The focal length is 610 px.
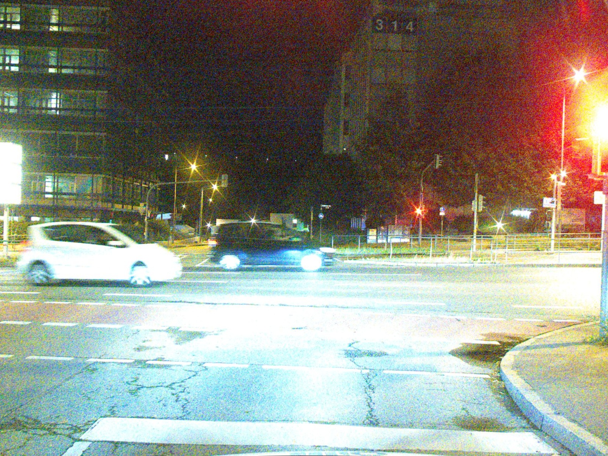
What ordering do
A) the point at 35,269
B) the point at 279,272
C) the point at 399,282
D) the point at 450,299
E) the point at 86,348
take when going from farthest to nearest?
the point at 279,272 > the point at 399,282 > the point at 35,269 > the point at 450,299 > the point at 86,348

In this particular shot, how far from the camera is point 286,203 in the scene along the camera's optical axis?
79183 millimetres

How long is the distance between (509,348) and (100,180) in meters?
55.5

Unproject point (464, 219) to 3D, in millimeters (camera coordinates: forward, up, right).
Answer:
(60508, 791, 15856)

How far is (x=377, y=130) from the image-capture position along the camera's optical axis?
173 feet

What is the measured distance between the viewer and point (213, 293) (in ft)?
46.4

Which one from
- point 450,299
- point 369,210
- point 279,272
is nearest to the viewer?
point 450,299

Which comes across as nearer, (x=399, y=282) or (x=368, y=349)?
(x=368, y=349)

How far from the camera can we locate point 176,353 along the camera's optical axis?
755cm

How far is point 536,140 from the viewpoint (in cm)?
4980

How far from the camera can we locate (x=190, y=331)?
360 inches

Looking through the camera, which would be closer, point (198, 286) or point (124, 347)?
point (124, 347)

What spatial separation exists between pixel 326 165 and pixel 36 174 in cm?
2783

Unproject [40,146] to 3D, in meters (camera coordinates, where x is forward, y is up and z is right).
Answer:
(58.86, 7.43, -25.21)

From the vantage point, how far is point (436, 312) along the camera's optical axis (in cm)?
1188

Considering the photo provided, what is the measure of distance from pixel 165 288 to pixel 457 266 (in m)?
12.1

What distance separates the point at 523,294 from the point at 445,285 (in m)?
2.23

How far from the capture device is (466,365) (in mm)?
7331

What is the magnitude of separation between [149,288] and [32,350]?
7912mm

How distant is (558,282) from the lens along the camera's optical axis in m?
18.0

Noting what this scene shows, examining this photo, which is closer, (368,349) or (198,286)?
(368,349)

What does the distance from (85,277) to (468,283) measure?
409 inches

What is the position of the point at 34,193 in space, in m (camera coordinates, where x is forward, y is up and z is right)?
(58.21, 3.07, -25.54)
